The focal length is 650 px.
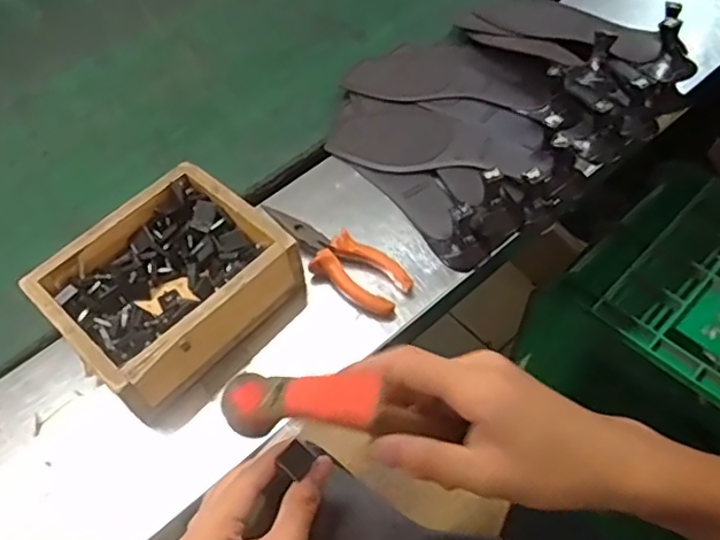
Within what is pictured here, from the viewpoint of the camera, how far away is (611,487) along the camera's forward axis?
0.319 m

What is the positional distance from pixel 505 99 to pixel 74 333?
47.3 centimetres

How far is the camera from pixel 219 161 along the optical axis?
70.2 cm

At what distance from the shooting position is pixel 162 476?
50.1cm

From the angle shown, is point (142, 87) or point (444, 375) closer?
point (444, 375)

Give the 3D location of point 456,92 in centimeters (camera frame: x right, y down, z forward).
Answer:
(10.3, -18.9, 69.4)

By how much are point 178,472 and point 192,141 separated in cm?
36.8

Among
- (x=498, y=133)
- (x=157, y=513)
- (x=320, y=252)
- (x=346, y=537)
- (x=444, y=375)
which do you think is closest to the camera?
(x=444, y=375)

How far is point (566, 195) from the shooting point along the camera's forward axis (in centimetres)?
59.5

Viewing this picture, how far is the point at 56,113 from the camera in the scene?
0.732 meters

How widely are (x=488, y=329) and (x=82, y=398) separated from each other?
1.025 meters

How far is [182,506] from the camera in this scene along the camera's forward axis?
19.22 inches

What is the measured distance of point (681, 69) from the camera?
0.617m

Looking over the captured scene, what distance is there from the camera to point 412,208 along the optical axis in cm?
61.9

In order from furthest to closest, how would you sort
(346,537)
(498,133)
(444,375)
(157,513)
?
(498,133) > (157,513) > (346,537) > (444,375)

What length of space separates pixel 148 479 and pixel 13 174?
392mm

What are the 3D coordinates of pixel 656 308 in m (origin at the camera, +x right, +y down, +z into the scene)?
(0.366, 0.047, 0.813)

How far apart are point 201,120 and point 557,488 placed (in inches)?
22.26

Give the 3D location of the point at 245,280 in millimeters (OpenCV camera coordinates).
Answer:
(-91, 9, 513)

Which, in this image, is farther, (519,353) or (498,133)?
(519,353)

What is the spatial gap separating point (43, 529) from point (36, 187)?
37.2cm

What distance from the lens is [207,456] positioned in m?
0.507

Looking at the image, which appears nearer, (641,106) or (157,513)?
(157,513)
